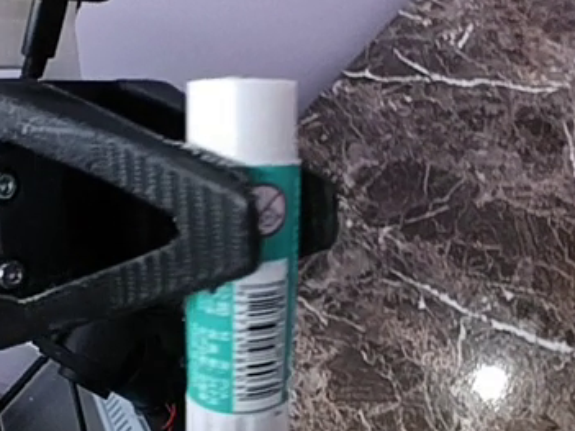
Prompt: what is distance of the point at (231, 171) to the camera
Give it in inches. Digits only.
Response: 3.9

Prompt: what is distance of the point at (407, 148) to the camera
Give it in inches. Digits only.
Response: 21.7

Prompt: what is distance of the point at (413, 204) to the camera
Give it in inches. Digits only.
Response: 19.9

